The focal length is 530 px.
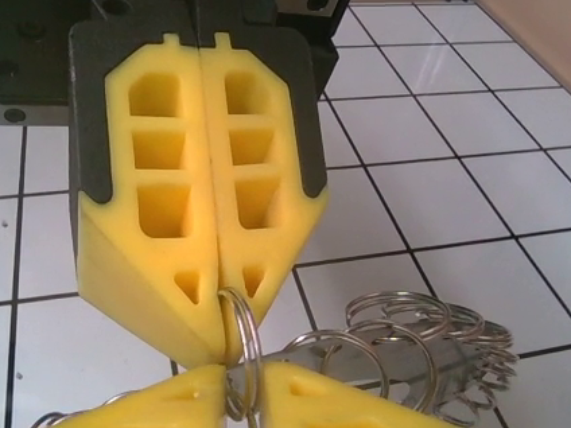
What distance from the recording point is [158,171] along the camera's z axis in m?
0.100

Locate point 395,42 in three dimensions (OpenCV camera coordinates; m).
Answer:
(0.135, -0.212, 0.664)

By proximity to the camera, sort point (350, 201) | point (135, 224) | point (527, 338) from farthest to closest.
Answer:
1. point (350, 201)
2. point (527, 338)
3. point (135, 224)

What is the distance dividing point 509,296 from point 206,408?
399 mm

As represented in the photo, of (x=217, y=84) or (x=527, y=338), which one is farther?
(x=527, y=338)

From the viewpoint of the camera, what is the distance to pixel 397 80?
1.995 feet

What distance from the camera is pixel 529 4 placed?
737 millimetres

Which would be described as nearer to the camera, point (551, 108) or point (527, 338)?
point (527, 338)

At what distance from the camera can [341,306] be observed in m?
0.393

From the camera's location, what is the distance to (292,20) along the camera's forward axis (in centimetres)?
15.3

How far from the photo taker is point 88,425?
68 millimetres

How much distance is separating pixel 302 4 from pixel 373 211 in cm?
32.6

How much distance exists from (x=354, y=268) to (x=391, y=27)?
0.400m

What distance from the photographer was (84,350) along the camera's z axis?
1.093ft

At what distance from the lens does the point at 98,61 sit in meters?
0.102

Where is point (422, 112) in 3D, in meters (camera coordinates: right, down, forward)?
(0.143, -0.108, 0.573)

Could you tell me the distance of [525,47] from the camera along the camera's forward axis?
71.4cm

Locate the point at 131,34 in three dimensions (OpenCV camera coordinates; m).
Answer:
(-0.032, -0.037, 0.107)

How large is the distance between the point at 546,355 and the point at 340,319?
0.148 metres

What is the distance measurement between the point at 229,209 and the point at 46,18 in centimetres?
6.5

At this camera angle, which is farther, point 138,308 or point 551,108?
point 551,108

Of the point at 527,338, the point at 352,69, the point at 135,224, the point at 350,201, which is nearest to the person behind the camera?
the point at 135,224

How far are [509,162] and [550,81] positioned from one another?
0.186 metres
